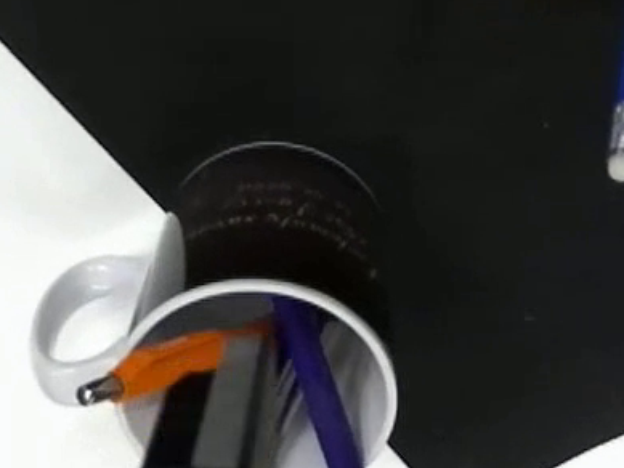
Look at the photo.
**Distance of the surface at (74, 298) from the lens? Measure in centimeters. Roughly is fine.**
41 centimeters

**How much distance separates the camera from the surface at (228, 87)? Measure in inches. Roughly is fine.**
16 inches

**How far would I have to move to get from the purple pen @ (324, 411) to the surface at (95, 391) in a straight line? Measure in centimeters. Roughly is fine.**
8 centimeters

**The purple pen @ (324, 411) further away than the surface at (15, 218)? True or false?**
false

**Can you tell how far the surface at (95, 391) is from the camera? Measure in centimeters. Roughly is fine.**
32 centimeters

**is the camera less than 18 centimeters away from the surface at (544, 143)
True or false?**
false

